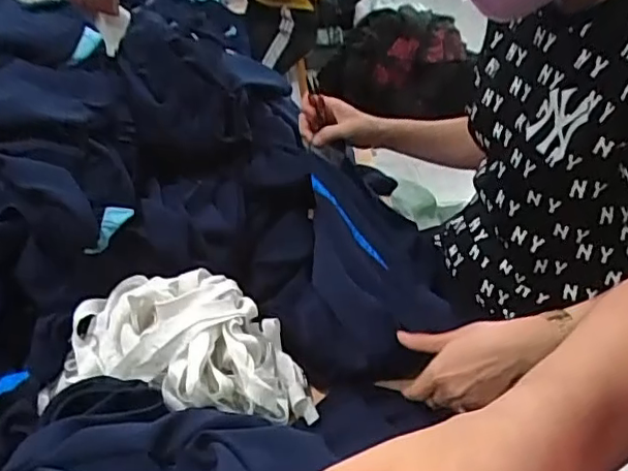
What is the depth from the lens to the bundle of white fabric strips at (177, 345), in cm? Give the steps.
Edge pixels: (37, 400), (318, 414)
Physical span parallel to the image plane ≈ 29.4 cm
Apparent span = sqrt((318 - 37)^2 + (414 - 400)^2) = 281 px
Focal length ≈ 620 px
Distance = focal length * physical span / apparent span = 620 * 29.4 / 281 = 64.9 cm
